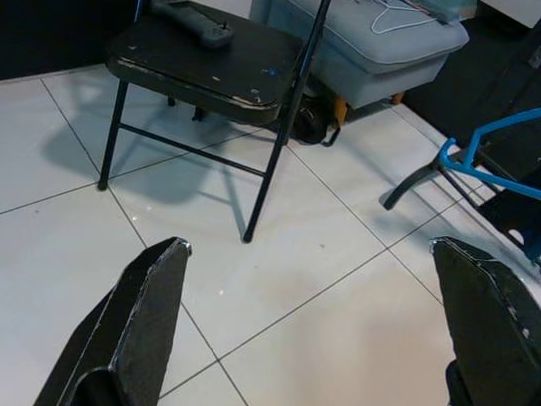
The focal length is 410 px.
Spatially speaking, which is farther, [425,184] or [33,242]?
[425,184]

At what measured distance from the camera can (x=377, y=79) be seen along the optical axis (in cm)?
121.9

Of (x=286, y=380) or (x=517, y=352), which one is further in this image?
(x=286, y=380)

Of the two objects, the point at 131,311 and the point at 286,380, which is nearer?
the point at 131,311

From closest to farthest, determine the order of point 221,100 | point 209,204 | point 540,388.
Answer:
point 540,388 → point 221,100 → point 209,204

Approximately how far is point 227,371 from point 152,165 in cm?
58.8

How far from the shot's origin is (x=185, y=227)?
1.02m

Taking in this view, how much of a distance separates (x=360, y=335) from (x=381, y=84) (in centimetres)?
76.5

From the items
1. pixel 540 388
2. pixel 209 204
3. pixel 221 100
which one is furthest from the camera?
pixel 209 204

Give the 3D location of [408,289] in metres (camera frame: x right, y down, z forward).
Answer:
(0.363, 0.228, 1.059)

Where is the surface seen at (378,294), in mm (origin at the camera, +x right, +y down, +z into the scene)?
(275, 233, 1028)

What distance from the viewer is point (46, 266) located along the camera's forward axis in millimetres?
885

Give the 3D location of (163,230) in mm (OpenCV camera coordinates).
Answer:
(-263, 68, 1006)

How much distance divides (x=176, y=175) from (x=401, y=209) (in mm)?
679

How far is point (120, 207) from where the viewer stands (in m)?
1.02

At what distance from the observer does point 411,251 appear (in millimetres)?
1144

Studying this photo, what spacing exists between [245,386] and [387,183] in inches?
30.61

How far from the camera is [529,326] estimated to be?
0.236 ft

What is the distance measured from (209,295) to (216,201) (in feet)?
0.90

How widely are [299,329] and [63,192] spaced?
662mm

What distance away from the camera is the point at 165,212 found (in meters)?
1.04

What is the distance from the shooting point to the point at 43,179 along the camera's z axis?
102.0cm

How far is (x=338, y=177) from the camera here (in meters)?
1.27
